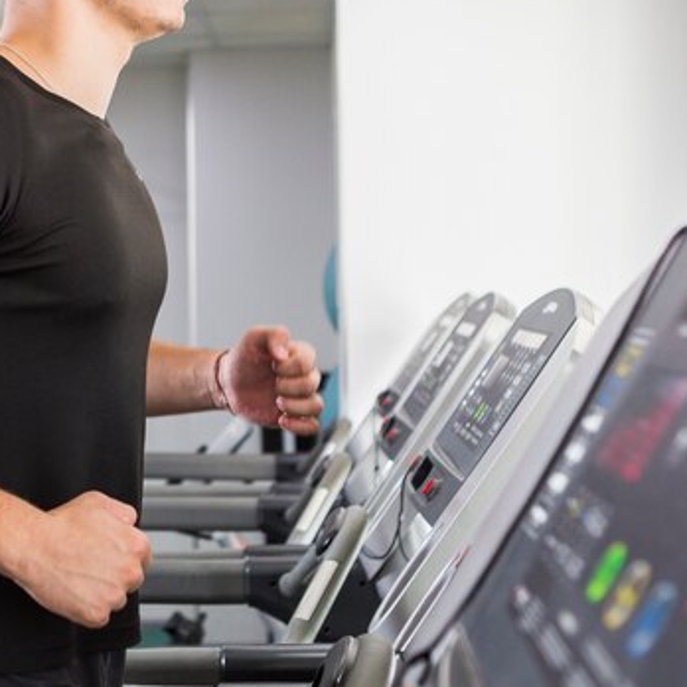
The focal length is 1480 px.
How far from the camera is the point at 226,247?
23.0 ft

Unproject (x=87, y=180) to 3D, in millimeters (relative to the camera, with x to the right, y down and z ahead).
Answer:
(-237, -151, 1362)

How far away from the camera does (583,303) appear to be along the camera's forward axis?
4.69 ft

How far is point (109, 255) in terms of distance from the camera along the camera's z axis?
136cm

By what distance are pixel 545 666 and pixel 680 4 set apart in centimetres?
443

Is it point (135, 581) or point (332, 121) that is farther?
point (332, 121)

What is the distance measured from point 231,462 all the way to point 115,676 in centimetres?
348

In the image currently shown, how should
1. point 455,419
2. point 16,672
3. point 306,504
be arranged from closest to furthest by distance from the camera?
point 16,672 → point 455,419 → point 306,504

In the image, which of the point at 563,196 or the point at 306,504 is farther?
the point at 563,196

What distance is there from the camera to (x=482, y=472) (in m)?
1.29

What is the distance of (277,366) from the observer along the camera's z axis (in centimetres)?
166

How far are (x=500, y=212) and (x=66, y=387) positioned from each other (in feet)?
11.3

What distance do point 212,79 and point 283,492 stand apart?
124 inches

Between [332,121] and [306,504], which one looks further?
[332,121]

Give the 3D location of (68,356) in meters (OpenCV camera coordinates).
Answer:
(-0.25, 0.01, 1.35)

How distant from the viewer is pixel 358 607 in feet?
7.30

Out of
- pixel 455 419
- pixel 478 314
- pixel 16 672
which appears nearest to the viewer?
pixel 16 672

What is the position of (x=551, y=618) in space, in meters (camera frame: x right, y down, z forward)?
(0.08, 0.10, 0.56)

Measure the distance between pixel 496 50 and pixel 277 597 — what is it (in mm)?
2398

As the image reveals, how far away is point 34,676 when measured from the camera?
133cm

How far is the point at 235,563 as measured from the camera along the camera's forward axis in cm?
292

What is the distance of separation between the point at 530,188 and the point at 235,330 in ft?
8.81

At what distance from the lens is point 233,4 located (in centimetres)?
579
